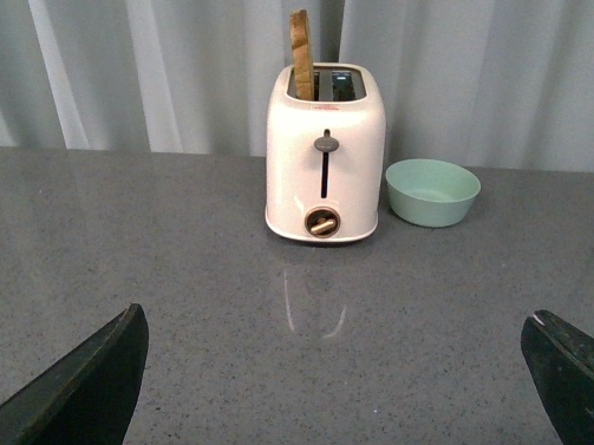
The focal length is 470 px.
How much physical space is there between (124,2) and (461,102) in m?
0.50

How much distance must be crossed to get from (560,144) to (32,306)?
75.0cm

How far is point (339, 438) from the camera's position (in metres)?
0.34

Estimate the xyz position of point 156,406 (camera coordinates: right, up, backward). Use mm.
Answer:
(-110, -145, -365)

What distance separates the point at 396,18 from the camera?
0.65 metres

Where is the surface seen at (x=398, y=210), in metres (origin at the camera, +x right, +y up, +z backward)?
(0.130, 0.015, -0.606)

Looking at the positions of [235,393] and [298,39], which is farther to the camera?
[298,39]

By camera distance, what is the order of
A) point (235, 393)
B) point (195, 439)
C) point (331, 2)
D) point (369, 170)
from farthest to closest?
point (331, 2), point (369, 170), point (235, 393), point (195, 439)

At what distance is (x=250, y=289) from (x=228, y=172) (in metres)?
0.29

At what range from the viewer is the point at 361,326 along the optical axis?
0.45 meters

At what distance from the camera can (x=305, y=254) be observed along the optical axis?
1.792ft

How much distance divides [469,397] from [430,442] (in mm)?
57

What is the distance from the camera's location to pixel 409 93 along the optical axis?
2.306ft

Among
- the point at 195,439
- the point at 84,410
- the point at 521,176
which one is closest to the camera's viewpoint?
the point at 84,410

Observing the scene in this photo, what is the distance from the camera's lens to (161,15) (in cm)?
65.2

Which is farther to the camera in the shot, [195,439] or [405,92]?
[405,92]

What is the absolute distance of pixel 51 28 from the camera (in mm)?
666

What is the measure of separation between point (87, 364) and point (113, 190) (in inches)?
25.40

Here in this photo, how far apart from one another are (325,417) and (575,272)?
1.142 ft

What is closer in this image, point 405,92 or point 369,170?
point 369,170

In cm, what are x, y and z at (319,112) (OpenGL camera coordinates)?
(2.2, 11.0, -47.3)

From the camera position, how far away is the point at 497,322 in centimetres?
45.4

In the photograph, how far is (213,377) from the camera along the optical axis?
391mm
